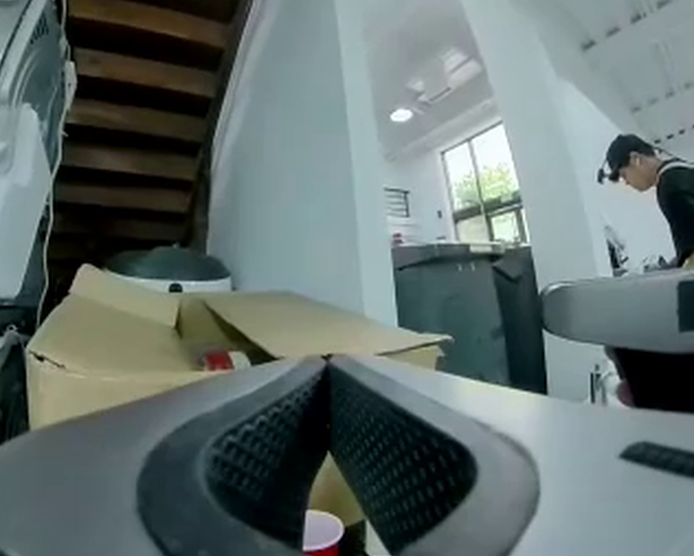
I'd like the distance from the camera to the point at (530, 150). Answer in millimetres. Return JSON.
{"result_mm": 1188}
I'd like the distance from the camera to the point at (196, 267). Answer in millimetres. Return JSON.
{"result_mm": 1182}
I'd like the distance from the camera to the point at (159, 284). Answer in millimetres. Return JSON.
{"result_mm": 1069}
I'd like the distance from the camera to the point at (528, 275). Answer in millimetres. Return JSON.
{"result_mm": 1367}
